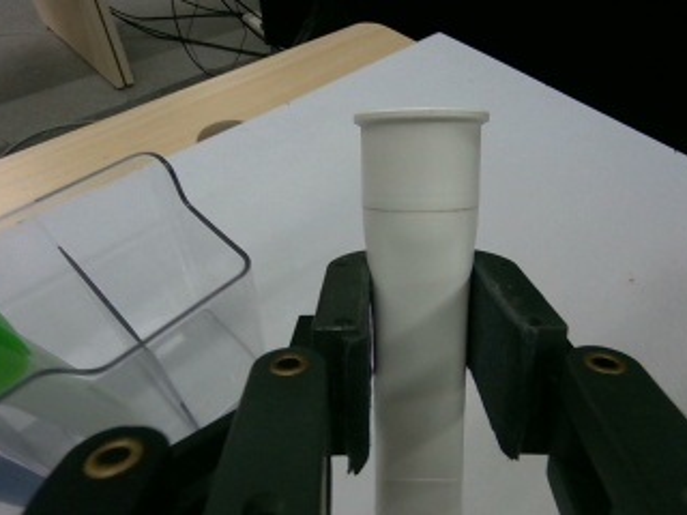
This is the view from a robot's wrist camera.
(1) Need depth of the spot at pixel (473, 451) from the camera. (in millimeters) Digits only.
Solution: 208
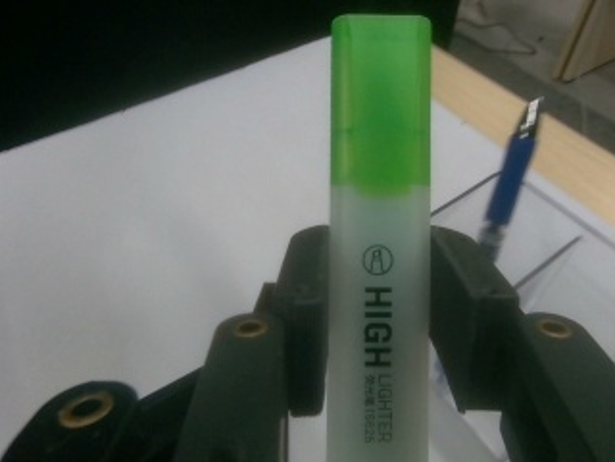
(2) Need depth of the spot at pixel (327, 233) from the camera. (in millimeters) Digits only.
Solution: 89
